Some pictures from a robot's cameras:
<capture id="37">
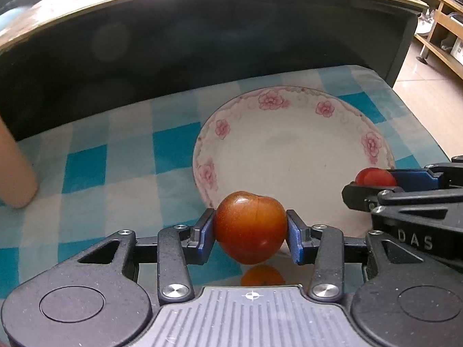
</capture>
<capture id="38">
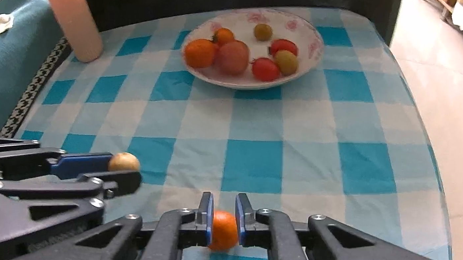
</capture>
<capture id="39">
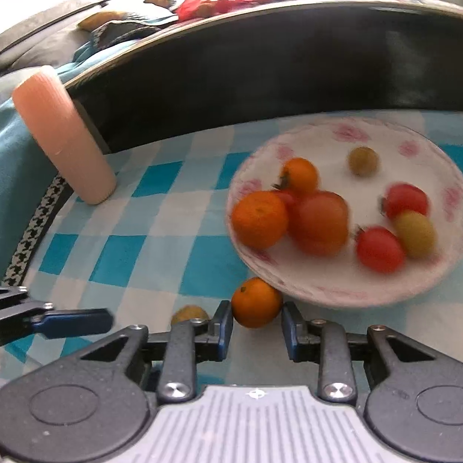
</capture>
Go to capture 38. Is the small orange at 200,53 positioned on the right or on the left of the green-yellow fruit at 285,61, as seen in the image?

Left

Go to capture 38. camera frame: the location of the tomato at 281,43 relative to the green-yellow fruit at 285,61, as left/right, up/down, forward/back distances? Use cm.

Left 0.1 centimetres, up 2.8 centimetres and forward 1.7 centimetres

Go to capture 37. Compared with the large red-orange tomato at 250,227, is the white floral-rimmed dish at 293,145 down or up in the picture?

Up

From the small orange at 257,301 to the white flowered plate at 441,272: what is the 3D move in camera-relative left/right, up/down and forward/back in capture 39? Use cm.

Right 10.3 centimetres, up 1.3 centimetres and back 0.8 centimetres

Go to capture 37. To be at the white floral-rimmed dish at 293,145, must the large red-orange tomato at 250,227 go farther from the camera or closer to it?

Farther

